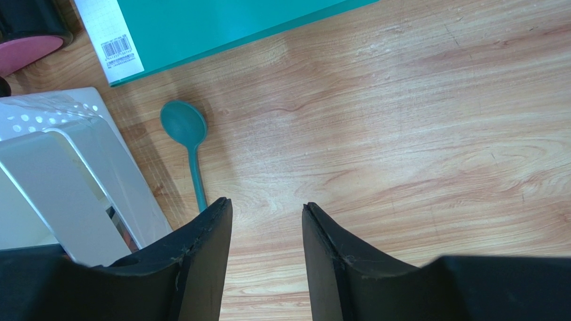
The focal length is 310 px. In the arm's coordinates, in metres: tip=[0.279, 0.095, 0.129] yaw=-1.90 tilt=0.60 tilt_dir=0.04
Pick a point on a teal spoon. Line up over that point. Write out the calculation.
Teal spoon: at (182, 119)
Going straight down, the gripper lands at: (300, 145)
Error right in the image ≈ -0.100 m
Error up in the image ≈ 0.021 m
Image right, in the arm's axes = (cos(yaw), sin(yaw)) = (cos(-1.90), sin(-1.90)) = (-0.323, -0.946)
Image up, in the arm's axes = (-sin(yaw), cos(yaw)) = (0.946, -0.323)
Move = error right * image right + error up * image up = -0.100 * (-0.323, -0.946) + 0.021 * (0.946, -0.323) = (0.052, 0.088) m
Target = tip + move = (0.279, 0.095) + (0.052, 0.088) = (0.331, 0.183) m
Distance to move = sqrt(0.052^2 + 0.088^2) = 0.102 m
Already lined up (within 0.02 m)? 0.102 >= 0.02, so no
